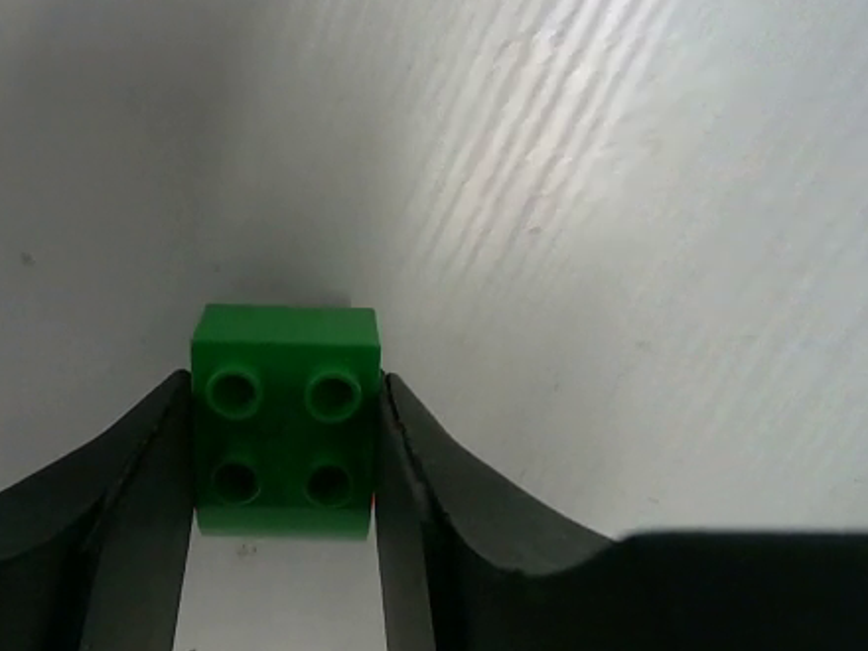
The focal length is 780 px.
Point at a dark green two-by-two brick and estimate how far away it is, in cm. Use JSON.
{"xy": [287, 379], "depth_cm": 13.3}
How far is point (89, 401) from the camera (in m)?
0.169
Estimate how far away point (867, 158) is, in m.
0.144
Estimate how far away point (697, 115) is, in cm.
14.3
